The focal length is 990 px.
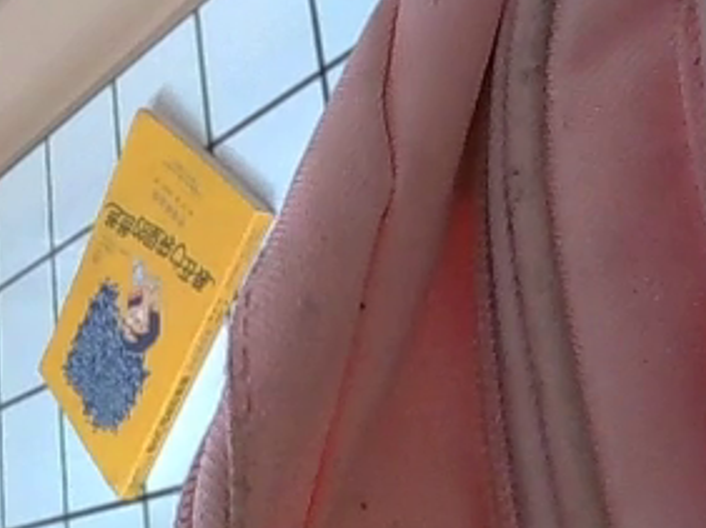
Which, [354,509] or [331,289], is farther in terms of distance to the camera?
[354,509]

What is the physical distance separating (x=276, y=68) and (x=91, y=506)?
0.316m

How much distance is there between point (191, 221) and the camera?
1.929 feet

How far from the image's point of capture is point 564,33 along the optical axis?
0.166 metres

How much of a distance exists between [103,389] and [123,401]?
0.023 meters

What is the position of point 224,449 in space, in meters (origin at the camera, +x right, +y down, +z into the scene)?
(-0.013, 0.018, 0.097)

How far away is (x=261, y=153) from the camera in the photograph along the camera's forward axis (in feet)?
1.876

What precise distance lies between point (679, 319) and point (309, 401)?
2.99 inches

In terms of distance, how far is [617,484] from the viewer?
0.153m

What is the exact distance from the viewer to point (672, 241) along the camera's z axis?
6.37 inches

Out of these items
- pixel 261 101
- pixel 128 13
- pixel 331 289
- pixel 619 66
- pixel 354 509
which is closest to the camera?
pixel 331 289

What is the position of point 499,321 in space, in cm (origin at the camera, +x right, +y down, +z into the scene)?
(2.2, 0.9, 15.8)

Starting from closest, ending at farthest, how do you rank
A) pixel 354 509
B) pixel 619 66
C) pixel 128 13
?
pixel 354 509 < pixel 619 66 < pixel 128 13

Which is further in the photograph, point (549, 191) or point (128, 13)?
point (128, 13)

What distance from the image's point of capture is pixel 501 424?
0.157 m

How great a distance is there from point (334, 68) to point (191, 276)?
0.480ft

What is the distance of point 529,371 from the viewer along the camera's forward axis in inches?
6.16

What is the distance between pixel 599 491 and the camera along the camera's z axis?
0.153 metres

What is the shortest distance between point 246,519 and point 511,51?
0.096 metres

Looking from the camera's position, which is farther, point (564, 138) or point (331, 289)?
point (564, 138)

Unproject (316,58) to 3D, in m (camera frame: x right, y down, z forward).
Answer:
(-0.021, -0.112, 0.550)

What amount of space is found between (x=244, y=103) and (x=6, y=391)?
335 millimetres

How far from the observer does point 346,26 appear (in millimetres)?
535
